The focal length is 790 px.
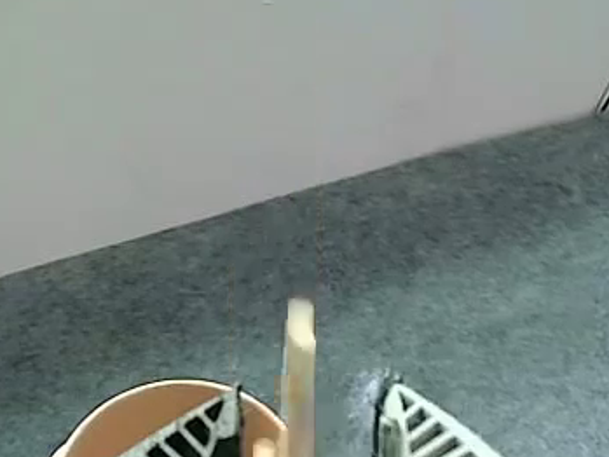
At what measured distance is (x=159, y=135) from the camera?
481mm

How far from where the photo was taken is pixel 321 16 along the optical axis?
485 mm

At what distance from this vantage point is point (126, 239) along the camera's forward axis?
525mm

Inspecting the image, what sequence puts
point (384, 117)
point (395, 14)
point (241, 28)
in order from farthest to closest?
point (384, 117), point (395, 14), point (241, 28)

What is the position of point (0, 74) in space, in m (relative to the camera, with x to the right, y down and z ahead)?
(-0.153, -0.078, 0.403)

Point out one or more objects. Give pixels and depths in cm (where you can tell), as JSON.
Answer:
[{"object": "cup", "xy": [123, 438]}, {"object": "pale wall", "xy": [253, 65], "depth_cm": 48.2}]

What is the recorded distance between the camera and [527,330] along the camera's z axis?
518mm

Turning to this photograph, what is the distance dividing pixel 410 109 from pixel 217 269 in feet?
0.614

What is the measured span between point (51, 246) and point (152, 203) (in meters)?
0.069

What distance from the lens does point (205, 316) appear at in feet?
1.611

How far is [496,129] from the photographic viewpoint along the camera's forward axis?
656 mm

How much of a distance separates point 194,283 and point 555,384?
9.31 inches

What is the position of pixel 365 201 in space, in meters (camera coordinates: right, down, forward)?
(0.045, -0.020, 0.587)

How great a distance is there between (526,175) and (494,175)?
1.04 inches

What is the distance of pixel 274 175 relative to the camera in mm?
556

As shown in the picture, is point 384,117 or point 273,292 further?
point 384,117

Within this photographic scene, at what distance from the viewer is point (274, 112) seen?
0.517 meters
